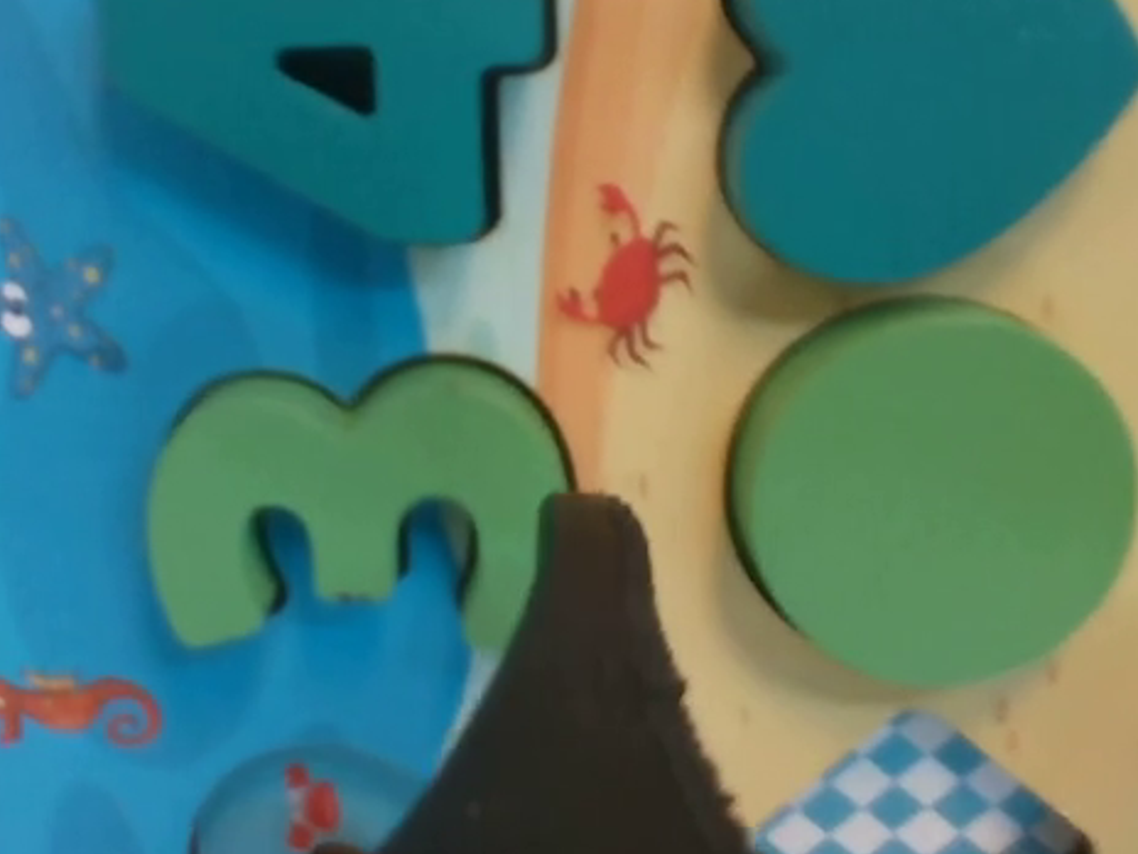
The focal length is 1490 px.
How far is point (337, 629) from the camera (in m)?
0.140
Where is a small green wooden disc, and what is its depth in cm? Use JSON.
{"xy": [935, 479], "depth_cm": 12.9}
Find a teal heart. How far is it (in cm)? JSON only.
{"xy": [945, 50], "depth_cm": 12.3}
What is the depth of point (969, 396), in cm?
12.8
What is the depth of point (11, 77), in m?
0.133
